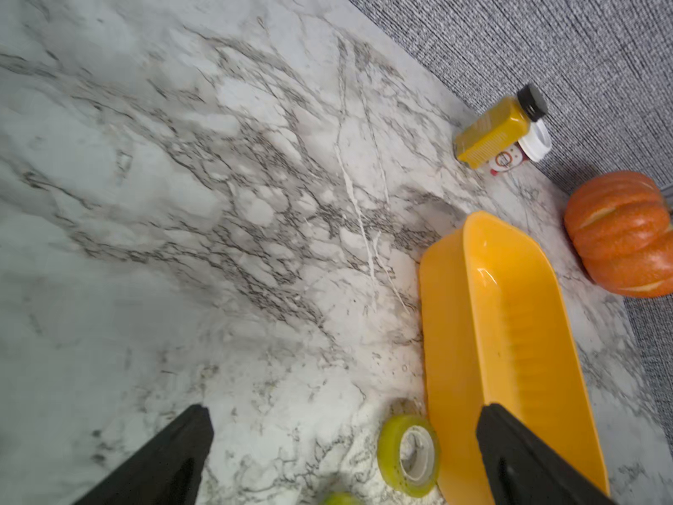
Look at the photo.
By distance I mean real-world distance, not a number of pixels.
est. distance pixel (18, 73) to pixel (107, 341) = 145 mm
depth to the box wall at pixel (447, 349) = 219 mm
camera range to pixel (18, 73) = 157 mm
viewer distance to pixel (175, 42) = 215 mm
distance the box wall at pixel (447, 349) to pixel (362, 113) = 238 mm
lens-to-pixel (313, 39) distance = 305 mm
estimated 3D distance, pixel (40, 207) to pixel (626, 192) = 690 mm
